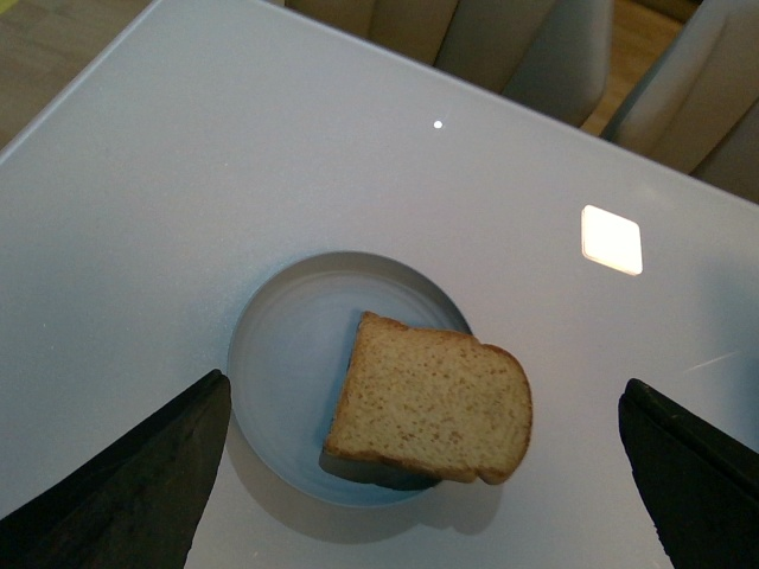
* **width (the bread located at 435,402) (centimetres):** 13.6
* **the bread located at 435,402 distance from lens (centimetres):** 34.2
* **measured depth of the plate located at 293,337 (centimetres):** 37.1
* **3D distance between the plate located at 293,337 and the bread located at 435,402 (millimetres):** 120
